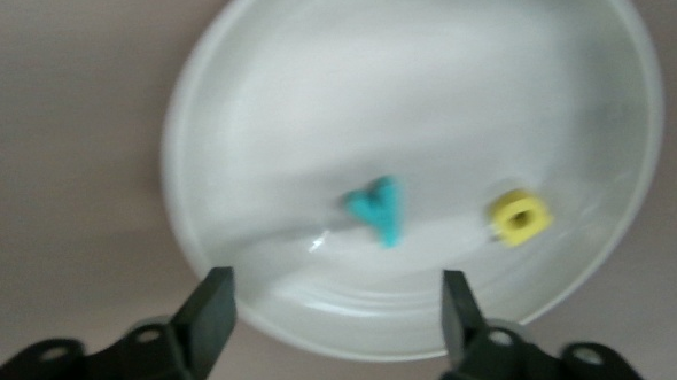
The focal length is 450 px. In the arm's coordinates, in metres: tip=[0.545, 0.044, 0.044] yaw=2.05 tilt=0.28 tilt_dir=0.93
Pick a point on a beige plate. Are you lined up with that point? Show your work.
Beige plate: pixel (344, 22)
Spot straight below the gripper: (333, 222)
Error right in the picture: about 0.007 m
Error up in the picture: about 0.090 m
Picture right, in the arm's axes = (cos(yaw), sin(yaw)) = (cos(2.05), sin(2.05)) = (-0.461, 0.887)
Picture up, in the arm's axes = (-sin(yaw), cos(yaw)) = (-0.887, -0.461)
Move = error right * picture right + error up * picture up = 0.007 * (-0.461, 0.887) + 0.090 * (-0.887, -0.461) = (-0.083, -0.035) m
New position = tip + move = (0.545, 0.044) + (-0.083, -0.035) = (0.462, 0.009) m
Distance to move = sqrt((-0.083)^2 + (-0.035)^2) = 0.090 m
Lined up (within 0.02 m)? 0.090 >= 0.02, so no
